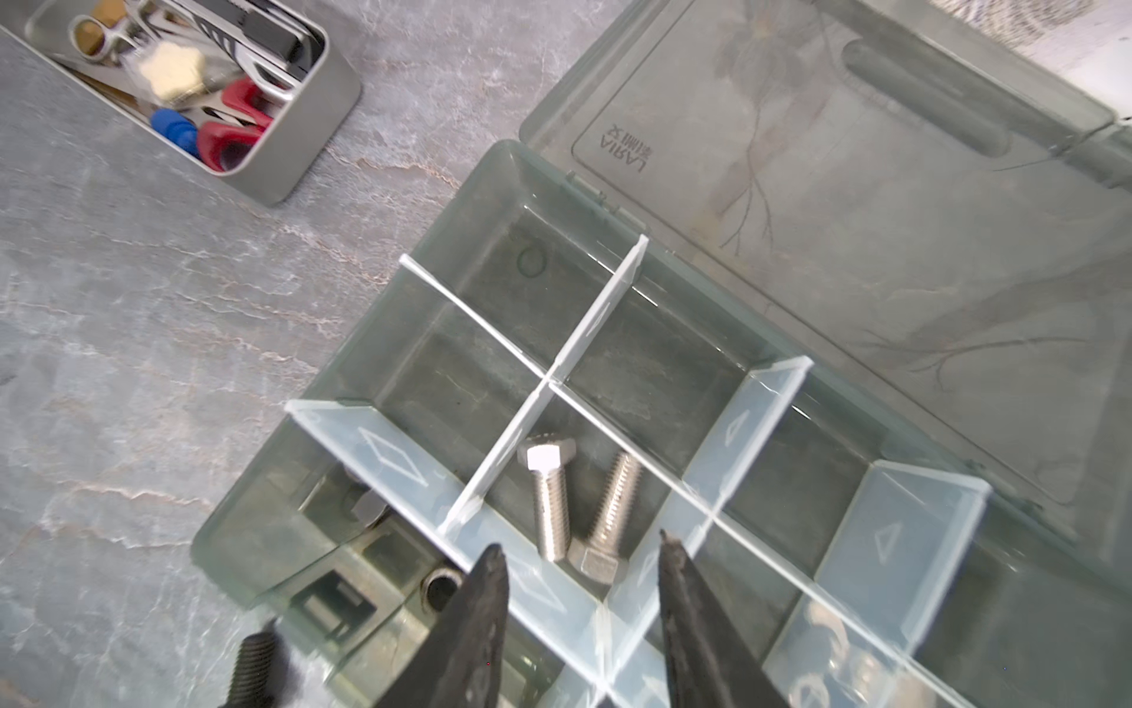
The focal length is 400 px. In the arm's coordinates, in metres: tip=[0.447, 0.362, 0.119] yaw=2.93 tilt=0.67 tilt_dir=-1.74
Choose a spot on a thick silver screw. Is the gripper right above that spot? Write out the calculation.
Thick silver screw: pixel (595, 554)
Spot straight below the gripper: (583, 503)
Error right in the image ≈ 0.006 m
Error up in the image ≈ -0.016 m
Image right, in the arm's axes = (cos(yaw), sin(yaw)) = (cos(2.93), sin(2.93)) = (-0.978, 0.210)
Image up, in the arm's axes = (-sin(yaw), cos(yaw)) = (-0.210, -0.978)
Move = error right · image right + error up · image up = 0.006 · (-0.978, 0.210) + (-0.016) · (-0.210, -0.978) = (-0.003, 0.017) m
Goal = tip + move = (0.447, 0.362) + (-0.003, 0.017) = (0.444, 0.379) m
Distance to move = √((-0.003)² + 0.017²) = 0.017 m
Lined up (within 0.02 m)? 0.017 < 0.02, so yes
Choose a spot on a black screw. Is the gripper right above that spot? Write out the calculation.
Black screw: pixel (257, 647)
Spot straight below the gripper: (583, 503)
Error right in the image ≈ -0.146 m
Error up in the image ≈ -0.059 m
Image right, in the arm's axes = (cos(yaw), sin(yaw)) = (cos(2.93), sin(2.93)) = (-0.978, 0.210)
Image up, in the arm's axes = (-sin(yaw), cos(yaw)) = (-0.210, -0.978)
Move = error right · image right + error up · image up = -0.146 · (-0.978, 0.210) + (-0.059) · (-0.210, -0.978) = (0.155, 0.027) m
Goal = tip + move = (0.447, 0.362) + (0.155, 0.027) = (0.602, 0.389) m
Distance to move = √(0.155² + 0.027²) = 0.157 m
Lined up (within 0.02 m)? 0.157 ≥ 0.02, so no
